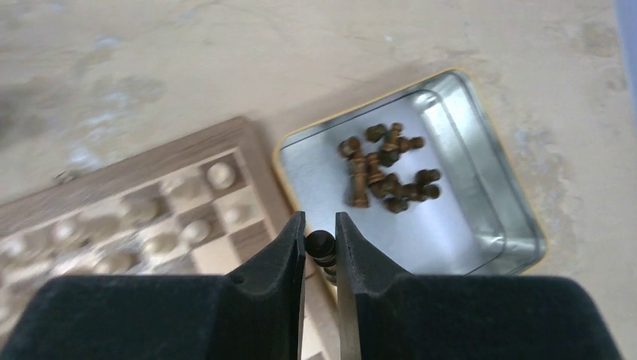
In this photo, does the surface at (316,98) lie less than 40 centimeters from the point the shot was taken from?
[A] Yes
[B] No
A
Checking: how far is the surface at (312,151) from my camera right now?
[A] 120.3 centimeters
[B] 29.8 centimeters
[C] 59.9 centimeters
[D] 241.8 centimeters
B
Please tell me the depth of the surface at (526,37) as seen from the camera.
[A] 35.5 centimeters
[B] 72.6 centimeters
A
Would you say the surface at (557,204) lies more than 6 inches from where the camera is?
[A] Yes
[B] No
A
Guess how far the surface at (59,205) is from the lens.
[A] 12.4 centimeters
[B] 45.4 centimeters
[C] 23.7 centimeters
C
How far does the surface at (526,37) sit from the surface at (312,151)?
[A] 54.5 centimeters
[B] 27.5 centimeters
B
